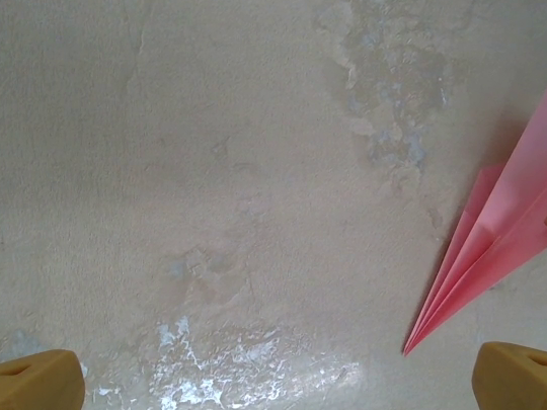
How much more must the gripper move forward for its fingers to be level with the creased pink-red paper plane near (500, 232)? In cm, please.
Approx. 16.7 cm.
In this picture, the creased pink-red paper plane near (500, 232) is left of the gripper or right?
Right.
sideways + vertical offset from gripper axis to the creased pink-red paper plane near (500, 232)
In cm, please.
15.5 cm right; 5.3 cm down.
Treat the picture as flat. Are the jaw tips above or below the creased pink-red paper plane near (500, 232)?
Below.
